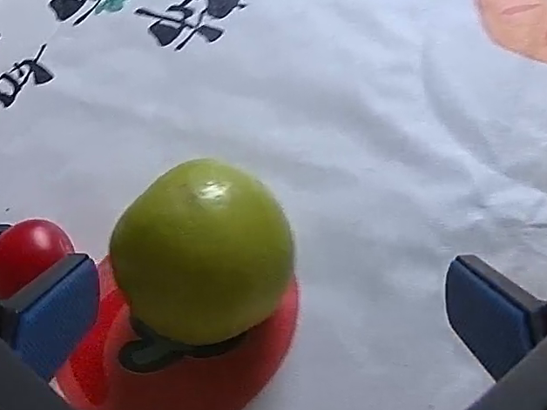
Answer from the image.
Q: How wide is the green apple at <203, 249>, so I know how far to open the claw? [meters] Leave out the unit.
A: 0.051
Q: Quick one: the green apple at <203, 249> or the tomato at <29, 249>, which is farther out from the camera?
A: tomato
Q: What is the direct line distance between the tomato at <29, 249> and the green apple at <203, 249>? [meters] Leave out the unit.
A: 0.067
